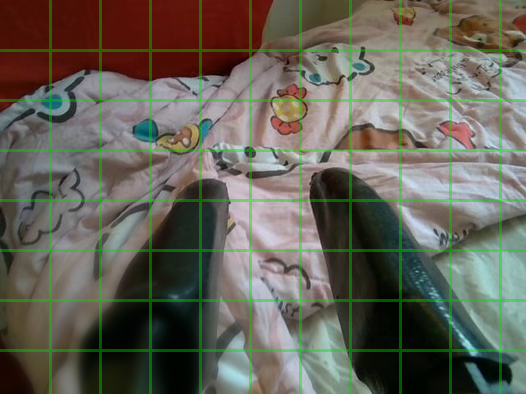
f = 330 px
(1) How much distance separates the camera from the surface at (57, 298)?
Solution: 0.379 m
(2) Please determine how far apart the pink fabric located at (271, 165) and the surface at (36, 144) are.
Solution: 0.327 m
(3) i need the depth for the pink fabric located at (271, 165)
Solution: 0.491 m
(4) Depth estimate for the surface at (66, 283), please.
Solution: 0.386 m
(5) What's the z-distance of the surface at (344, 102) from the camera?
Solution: 0.622 m
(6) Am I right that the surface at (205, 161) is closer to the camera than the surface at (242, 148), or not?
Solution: yep
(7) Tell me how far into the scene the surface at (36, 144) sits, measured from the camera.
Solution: 0.447 m
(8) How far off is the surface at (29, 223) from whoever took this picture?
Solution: 0.439 m
